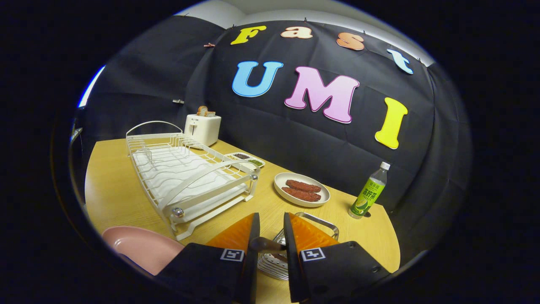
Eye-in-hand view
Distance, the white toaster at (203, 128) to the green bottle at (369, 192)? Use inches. 25.8
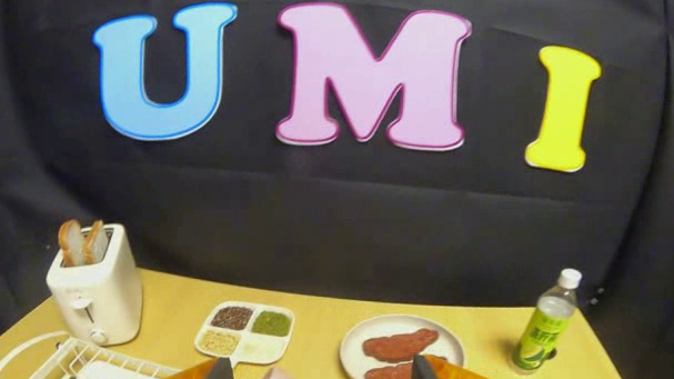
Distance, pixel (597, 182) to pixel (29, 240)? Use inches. 56.3
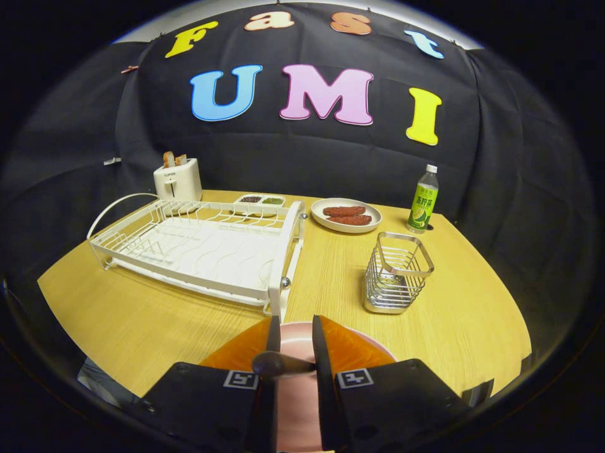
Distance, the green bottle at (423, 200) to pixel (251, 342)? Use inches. 21.5
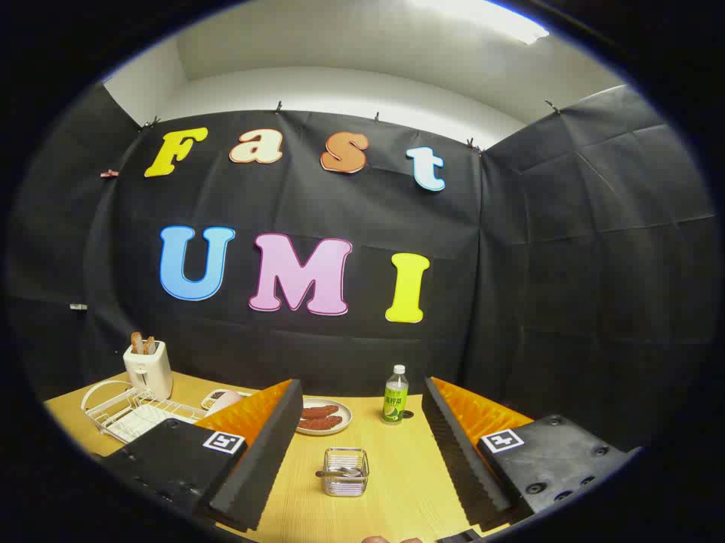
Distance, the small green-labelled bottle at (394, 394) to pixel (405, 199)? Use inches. 32.2
